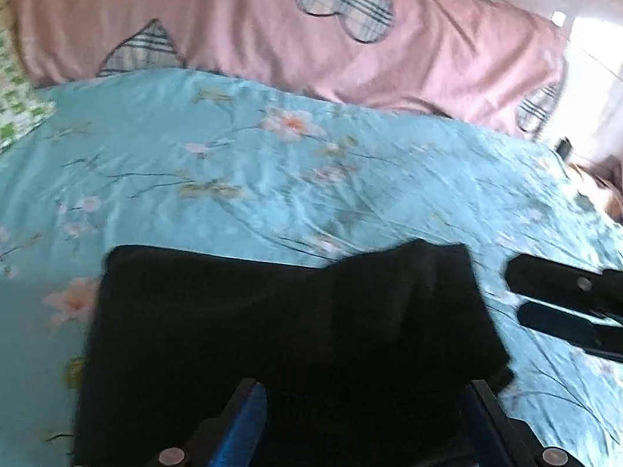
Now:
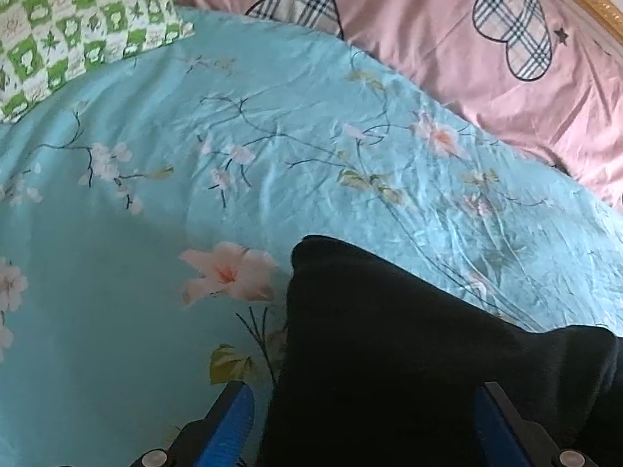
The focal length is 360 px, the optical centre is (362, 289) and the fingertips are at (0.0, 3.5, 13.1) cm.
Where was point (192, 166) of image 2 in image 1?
[52, 227]
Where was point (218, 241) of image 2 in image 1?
[70, 280]
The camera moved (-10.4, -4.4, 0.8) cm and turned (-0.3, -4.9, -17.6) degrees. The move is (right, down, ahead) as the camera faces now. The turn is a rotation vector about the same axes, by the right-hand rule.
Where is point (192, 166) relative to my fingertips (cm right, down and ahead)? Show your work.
Same point in image 1: (52, 227)
Lens distortion: too large to triangulate
Depth ≈ 26.5 cm
Right of the camera ≈ -14.3 cm
Down from the camera ≈ -10.4 cm
Offset = (right, down, depth) - fingertips = (-14.3, -10.4, 26.5) - (0.0, 3.5, 13.1) = (-14.3, -13.9, 13.4) cm
Between the fingers? no
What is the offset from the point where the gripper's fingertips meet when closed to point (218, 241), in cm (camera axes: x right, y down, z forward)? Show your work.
Same point in image 1: (70, 280)
Lens distortion: too large to triangulate
Depth ≈ 23.3 cm
Right of the camera ≈ -10.0 cm
Down from the camera ≈ -3.3 cm
Offset = (right, down, depth) - fingertips = (-10.0, -3.3, 23.3) - (0.0, 3.5, 13.1) = (-10.0, -6.8, 10.2) cm
Between the fingers? no
